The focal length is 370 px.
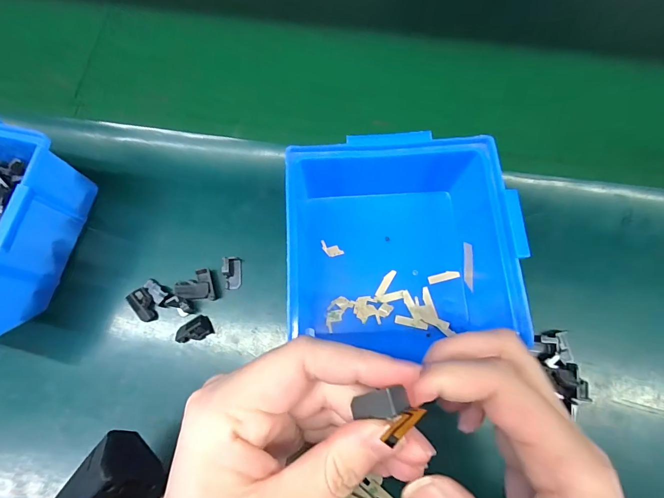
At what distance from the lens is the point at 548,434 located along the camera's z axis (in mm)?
127

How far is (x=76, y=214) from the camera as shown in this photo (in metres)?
0.256

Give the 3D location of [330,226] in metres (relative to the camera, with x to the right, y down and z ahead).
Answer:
(-0.001, -0.016, 0.261)

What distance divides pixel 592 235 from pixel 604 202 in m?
0.025

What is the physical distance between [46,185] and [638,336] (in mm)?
393

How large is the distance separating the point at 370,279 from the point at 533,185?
0.147 metres

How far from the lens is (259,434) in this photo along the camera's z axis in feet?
0.427

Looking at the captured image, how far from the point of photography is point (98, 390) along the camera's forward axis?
0.239 meters

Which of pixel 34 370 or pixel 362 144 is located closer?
pixel 362 144

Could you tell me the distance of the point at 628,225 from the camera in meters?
0.263

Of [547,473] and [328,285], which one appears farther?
[328,285]

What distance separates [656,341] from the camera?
0.245 meters

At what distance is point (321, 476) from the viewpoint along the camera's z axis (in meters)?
0.128

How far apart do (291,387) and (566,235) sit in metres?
0.237

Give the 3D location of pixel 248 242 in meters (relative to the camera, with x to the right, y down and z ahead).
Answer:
(-0.061, -0.005, 0.268)

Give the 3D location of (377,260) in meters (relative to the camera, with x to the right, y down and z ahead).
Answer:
(0.032, 0.008, 0.256)

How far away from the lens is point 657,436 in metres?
0.226

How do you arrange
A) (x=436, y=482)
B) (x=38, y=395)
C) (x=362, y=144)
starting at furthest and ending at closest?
(x=38, y=395) → (x=362, y=144) → (x=436, y=482)

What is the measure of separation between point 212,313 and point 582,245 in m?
0.267

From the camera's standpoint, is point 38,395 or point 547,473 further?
point 38,395

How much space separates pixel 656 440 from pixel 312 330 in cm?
22.3

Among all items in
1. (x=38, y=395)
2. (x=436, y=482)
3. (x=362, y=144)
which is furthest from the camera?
(x=38, y=395)

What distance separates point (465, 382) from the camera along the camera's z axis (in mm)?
138
